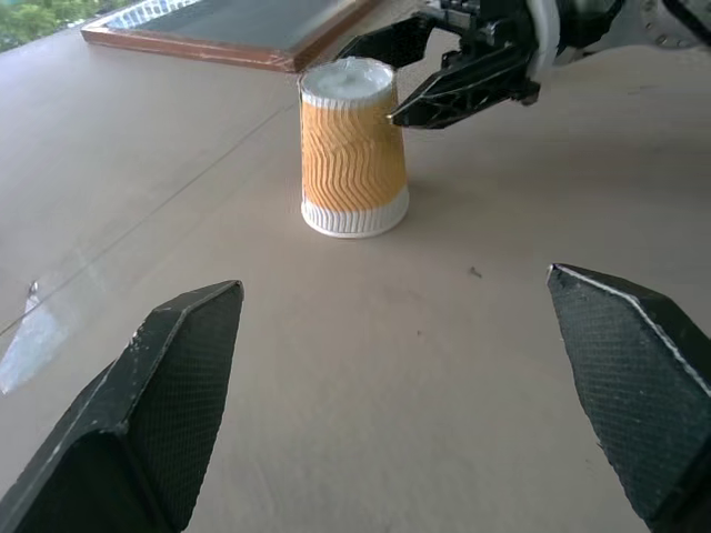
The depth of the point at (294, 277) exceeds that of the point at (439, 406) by 5.7 cm.
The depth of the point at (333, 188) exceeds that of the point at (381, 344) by 3.9 cm.
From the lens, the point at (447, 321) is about 21.8 cm away.
